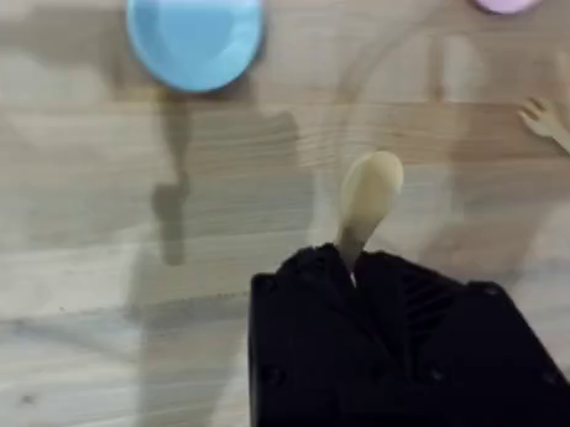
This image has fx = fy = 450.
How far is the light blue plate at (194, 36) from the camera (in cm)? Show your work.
Real size ~ 7.5 cm
Edge pixels: (132, 46), (257, 46)
Size in the image = 257 - 132 = 125 px
Distance = focal length * real size / size in the image = 450 * 7.5 / 125 = 27.0 cm
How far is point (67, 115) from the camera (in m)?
0.27
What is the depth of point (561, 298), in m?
0.43
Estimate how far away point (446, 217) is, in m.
0.37
